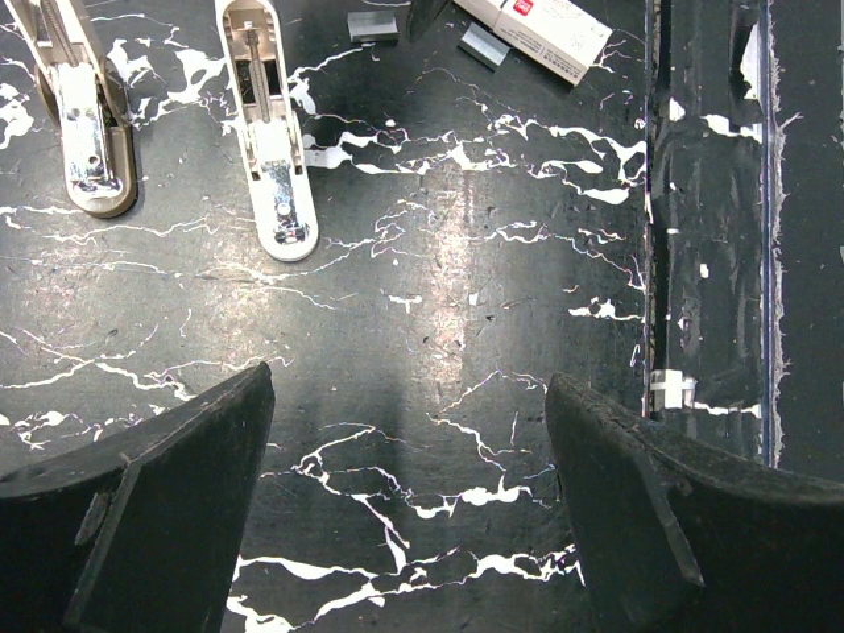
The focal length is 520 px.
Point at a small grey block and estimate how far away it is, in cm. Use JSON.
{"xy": [479, 42], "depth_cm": 27.3}
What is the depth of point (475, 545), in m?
0.249
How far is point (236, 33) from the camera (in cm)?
19.0
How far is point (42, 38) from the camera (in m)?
0.206
